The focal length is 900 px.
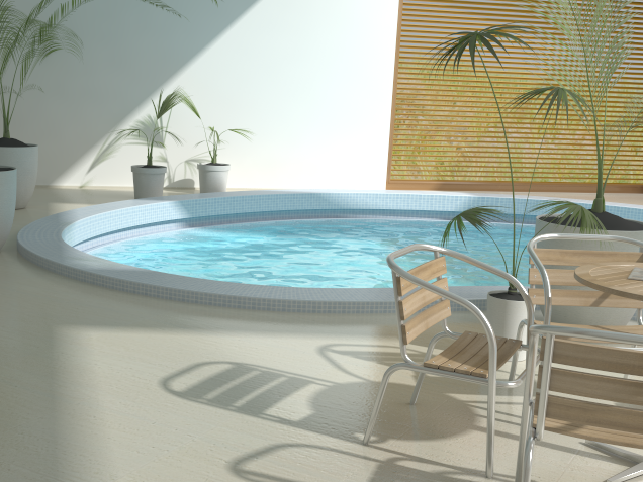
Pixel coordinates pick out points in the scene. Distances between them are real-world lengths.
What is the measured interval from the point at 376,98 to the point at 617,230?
279 inches

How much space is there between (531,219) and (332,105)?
2.93 m

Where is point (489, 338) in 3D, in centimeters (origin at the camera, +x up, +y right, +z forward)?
(-34, 59, 319)

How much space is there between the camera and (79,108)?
1080 cm

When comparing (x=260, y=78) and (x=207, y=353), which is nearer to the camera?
(x=207, y=353)

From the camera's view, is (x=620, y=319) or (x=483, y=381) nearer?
(x=483, y=381)

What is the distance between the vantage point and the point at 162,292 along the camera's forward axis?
18.3ft

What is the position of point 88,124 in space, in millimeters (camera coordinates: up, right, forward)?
(1433, -2866, 10865)

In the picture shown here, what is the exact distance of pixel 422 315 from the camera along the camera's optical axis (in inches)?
141

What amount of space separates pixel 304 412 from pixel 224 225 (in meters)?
6.61

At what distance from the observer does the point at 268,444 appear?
342 cm

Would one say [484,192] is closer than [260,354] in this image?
No

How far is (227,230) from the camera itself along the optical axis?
991cm

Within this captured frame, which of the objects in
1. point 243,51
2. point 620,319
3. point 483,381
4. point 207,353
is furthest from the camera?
point 243,51

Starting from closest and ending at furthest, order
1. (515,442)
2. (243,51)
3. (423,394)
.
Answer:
(515,442)
(423,394)
(243,51)

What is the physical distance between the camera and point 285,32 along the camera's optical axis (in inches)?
449

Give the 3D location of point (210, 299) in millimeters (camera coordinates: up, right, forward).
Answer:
(-361, -682, 5485)

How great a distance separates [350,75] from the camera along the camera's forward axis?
11.8 meters

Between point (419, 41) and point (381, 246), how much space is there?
13.5ft

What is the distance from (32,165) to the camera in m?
8.87

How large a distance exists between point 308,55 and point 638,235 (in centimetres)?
713

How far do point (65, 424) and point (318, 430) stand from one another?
101 cm

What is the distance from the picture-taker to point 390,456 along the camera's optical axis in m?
3.39
